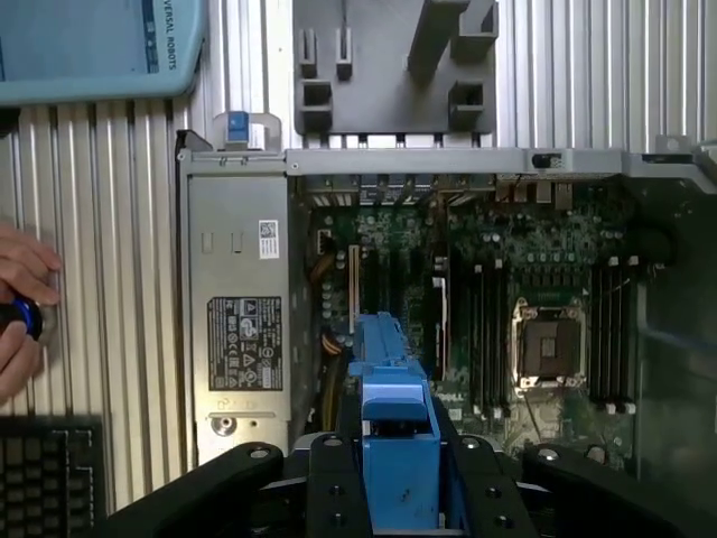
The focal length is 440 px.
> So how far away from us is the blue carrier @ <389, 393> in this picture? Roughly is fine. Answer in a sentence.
The z-distance from the camera to the blue carrier @ <389, 393> is 12 centimeters.
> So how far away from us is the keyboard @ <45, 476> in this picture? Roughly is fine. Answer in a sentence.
The z-distance from the camera to the keyboard @ <45, 476> is 44 centimeters.
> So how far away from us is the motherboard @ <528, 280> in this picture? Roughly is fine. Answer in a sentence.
The z-distance from the camera to the motherboard @ <528, 280> is 44 centimeters.
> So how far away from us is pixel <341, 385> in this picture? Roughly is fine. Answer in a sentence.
The z-distance from the camera to pixel <341, 385> is 37 centimeters.
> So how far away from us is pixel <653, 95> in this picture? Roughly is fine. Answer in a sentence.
The z-distance from the camera to pixel <653, 95> is 46 centimeters.
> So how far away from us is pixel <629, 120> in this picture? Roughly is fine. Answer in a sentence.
The z-distance from the camera to pixel <629, 120> is 46 centimeters.
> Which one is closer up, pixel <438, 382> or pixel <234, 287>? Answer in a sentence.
Out of pixel <438, 382> and pixel <234, 287>, closest to the camera is pixel <234, 287>.
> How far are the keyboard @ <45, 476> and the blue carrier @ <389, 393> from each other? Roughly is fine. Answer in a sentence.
The 3D distance between the keyboard @ <45, 476> and the blue carrier @ <389, 393> comes to 48 centimeters.
